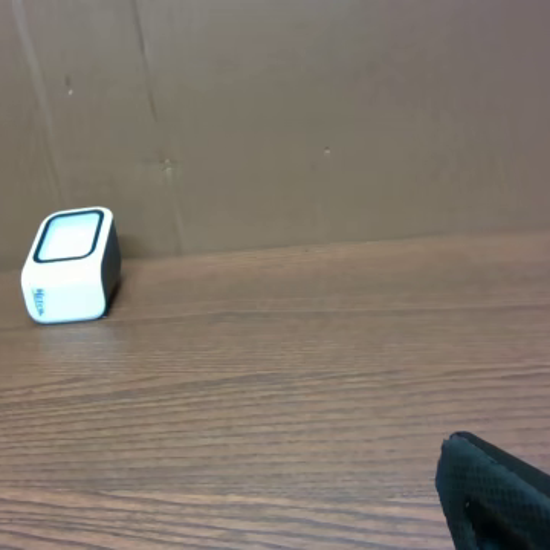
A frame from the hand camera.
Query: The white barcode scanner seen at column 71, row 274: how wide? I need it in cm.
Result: 10.8 cm.
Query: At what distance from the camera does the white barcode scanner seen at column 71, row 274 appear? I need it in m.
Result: 0.508 m.
